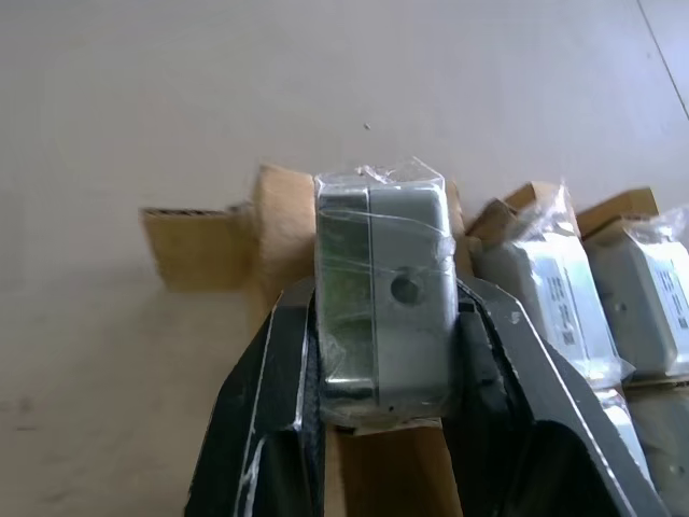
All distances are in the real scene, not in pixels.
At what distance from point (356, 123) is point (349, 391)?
14.4 centimetres

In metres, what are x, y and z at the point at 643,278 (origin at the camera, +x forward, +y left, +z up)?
(0.129, -0.093, -0.006)

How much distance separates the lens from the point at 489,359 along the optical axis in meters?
0.065

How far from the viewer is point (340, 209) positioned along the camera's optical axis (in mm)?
79

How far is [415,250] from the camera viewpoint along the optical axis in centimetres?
7.5

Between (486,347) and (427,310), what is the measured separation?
0.036 feet

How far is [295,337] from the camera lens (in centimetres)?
7.1

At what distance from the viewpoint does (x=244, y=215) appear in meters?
0.113

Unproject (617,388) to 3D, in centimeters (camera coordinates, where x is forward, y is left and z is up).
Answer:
(11.1, -7.4, -3.5)

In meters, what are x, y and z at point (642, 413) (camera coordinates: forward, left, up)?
(0.124, -0.090, -0.046)

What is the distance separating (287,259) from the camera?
0.104 meters

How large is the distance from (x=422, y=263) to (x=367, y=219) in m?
0.013

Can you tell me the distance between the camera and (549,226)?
0.125 metres

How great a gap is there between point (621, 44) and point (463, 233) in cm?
24.2

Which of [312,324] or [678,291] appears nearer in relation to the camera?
[312,324]

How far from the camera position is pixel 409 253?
7.5cm

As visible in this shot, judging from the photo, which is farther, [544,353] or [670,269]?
[670,269]

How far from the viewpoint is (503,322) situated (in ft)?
0.231

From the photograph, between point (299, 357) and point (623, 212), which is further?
point (623, 212)

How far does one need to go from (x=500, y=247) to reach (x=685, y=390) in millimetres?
68
